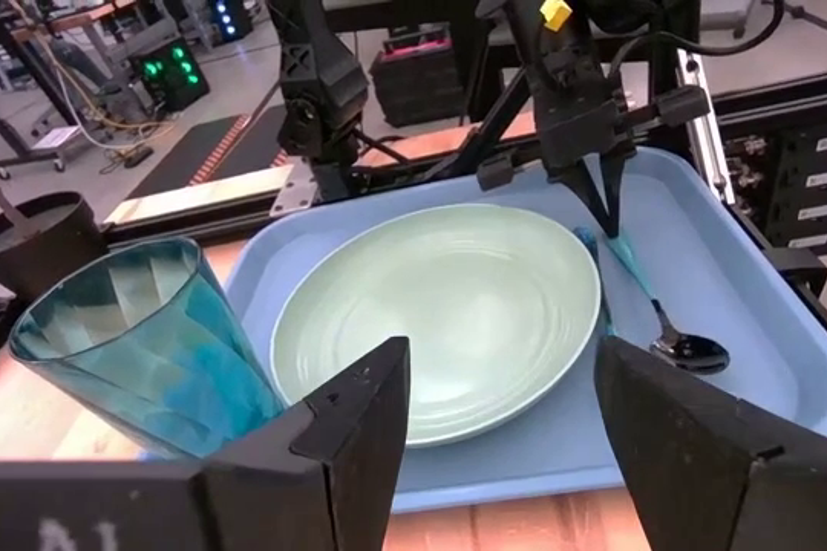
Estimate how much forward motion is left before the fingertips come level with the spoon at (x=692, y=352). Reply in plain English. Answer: Looks like 18.8cm.
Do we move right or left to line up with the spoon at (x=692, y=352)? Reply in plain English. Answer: That's right.
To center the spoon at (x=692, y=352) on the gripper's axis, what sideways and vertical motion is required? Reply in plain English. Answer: It's 14.0cm right and 9.7cm down in the gripper's frame.
